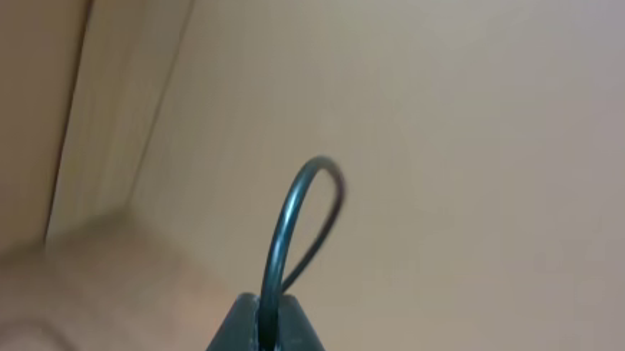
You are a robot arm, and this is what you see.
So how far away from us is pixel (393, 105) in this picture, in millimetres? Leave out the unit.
382

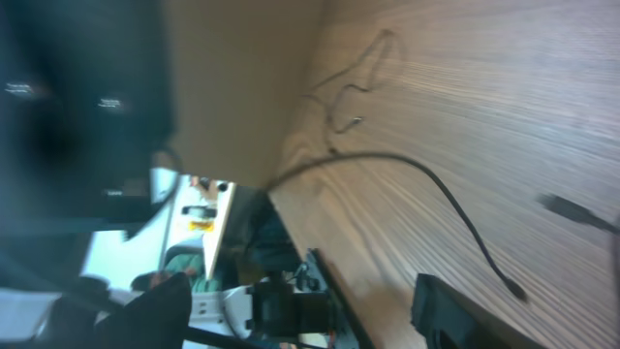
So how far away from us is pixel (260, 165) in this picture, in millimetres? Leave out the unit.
979

